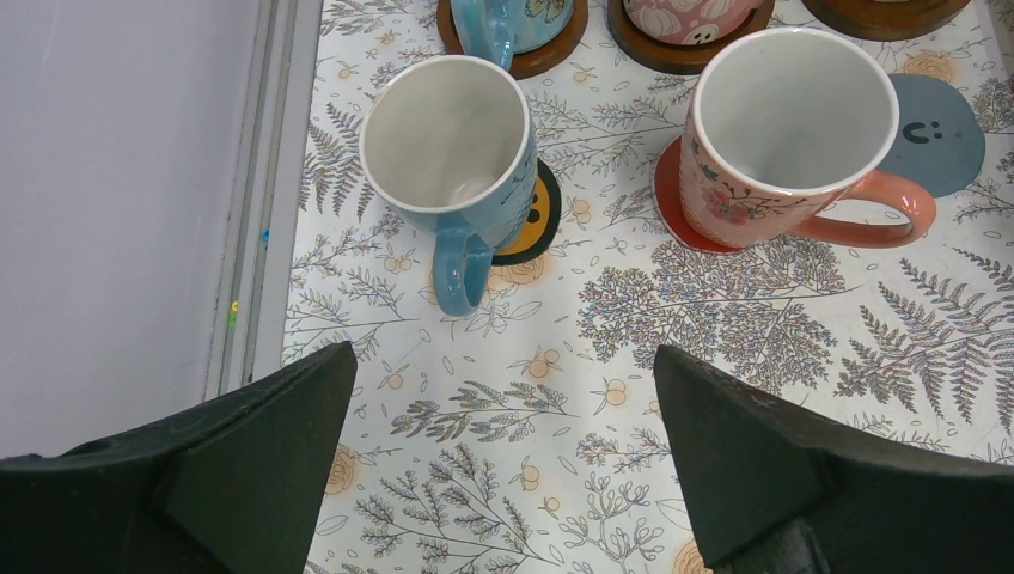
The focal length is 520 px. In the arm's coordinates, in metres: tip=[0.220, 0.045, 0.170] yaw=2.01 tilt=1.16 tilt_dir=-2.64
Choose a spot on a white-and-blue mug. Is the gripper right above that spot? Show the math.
White-and-blue mug: at (449, 156)
Spot straight below the gripper: (546, 400)
Gap right in the image ≈ -0.053 m
Gap up in the image ≈ 0.145 m
Image right, in the arm's axes = (cos(yaw), sin(yaw)) = (cos(2.01), sin(2.01)) = (-0.425, 0.905)
Image up, in the arm's axes = (-sin(yaw), cos(yaw)) = (-0.905, -0.425)
Move = gap right · image right + gap up · image up = -0.053 · (-0.425, 0.905) + 0.145 · (-0.905, -0.425) = (-0.109, -0.110) m
New position = tip + move = (0.220, 0.045) + (-0.109, -0.110) = (0.111, -0.065) m
Length of the move = √((-0.109)² + (-0.110)²) = 0.155 m
Lined up (within 0.02 m)? 0.155 ≥ 0.02, so no
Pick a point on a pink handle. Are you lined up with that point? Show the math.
Pink handle: at (881, 188)
Spot straight below the gripper: (546, 400)
Gap right in the image ≈ 0.155 m
Gap up in the image ≈ 0.082 m
Image right, in the arm's axes = (cos(yaw), sin(yaw)) = (cos(2.01), sin(2.01)) = (-0.425, 0.905)
Image up, in the arm's axes = (-sin(yaw), cos(yaw)) = (-0.905, -0.425)
Move = gap right · image right + gap up · image up = 0.155 · (-0.425, 0.905) + 0.082 · (-0.905, -0.425) = (-0.140, 0.105) m
New position = tip + move = (0.220, 0.045) + (-0.140, 0.105) = (0.080, 0.150) m
Length of the move = √((-0.140)² + 0.105²) = 0.175 m
Lined up (within 0.02 m)? 0.175 ≥ 0.02, so no
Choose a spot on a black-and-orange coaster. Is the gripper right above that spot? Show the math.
Black-and-orange coaster: at (533, 242)
Spot straight below the gripper: (546, 400)
Gap right in the image ≈ -0.006 m
Gap up in the image ≈ 0.100 m
Image right, in the arm's axes = (cos(yaw), sin(yaw)) = (cos(2.01), sin(2.01)) = (-0.425, 0.905)
Image up, in the arm's axes = (-sin(yaw), cos(yaw)) = (-0.905, -0.425)
Move = gap right · image right + gap up · image up = -0.006 · (-0.425, 0.905) + 0.100 · (-0.905, -0.425) = (-0.088, -0.048) m
New position = tip + move = (0.220, 0.045) + (-0.088, -0.048) = (0.132, -0.003) m
Length of the move = √((-0.088)² + (-0.048)²) = 0.100 m
Lined up (within 0.02 m)? 0.100 ≥ 0.02, so no
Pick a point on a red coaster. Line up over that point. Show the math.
Red coaster: at (666, 168)
Spot straight below the gripper: (546, 400)
Gap right in the image ≈ 0.080 m
Gap up in the image ≈ 0.145 m
Image right, in the arm's axes = (cos(yaw), sin(yaw)) = (cos(2.01), sin(2.01)) = (-0.425, 0.905)
Image up, in the arm's axes = (-sin(yaw), cos(yaw)) = (-0.905, -0.425)
Move = gap right · image right + gap up · image up = 0.080 · (-0.425, 0.905) + 0.145 · (-0.905, -0.425) = (-0.165, 0.011) m
New position = tip + move = (0.220, 0.045) + (-0.165, 0.011) = (0.055, 0.056) m
Length of the move = √((-0.165)² + 0.011²) = 0.165 m
Lined up already (within 0.02 m)? 0.165 ≥ 0.02, so no
